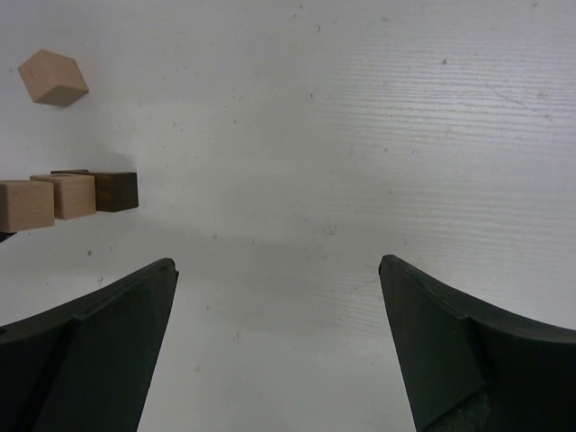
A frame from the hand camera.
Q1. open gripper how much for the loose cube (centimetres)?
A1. 4.3cm

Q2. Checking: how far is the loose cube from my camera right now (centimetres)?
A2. 26.4cm

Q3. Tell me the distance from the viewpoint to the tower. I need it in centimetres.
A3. 27.0cm

